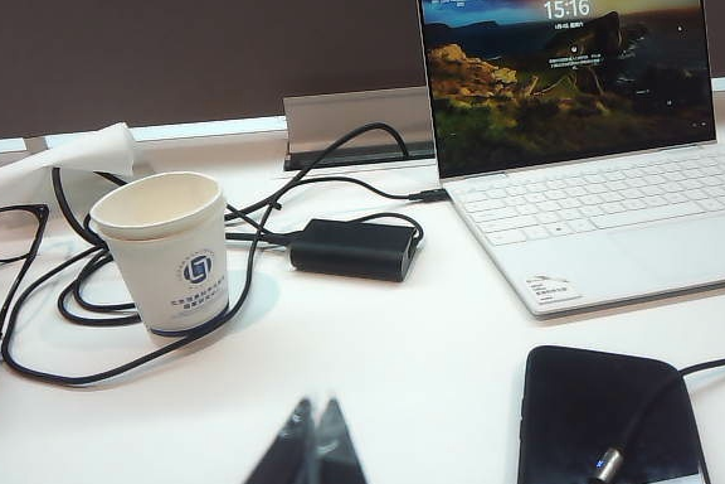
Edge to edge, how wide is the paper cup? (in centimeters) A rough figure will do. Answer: 7 cm
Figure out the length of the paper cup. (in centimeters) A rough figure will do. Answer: 10 cm
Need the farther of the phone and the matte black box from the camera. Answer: the matte black box
